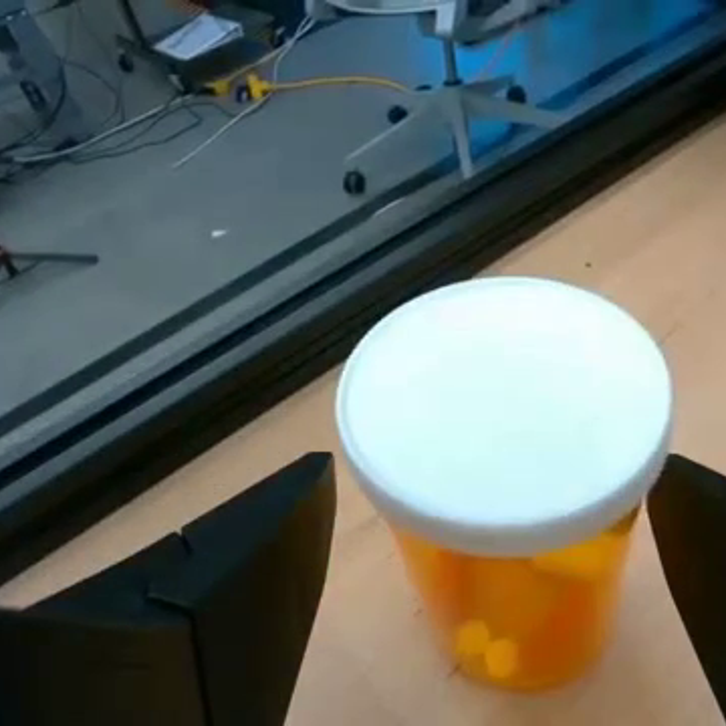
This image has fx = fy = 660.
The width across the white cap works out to 4.2 cm.
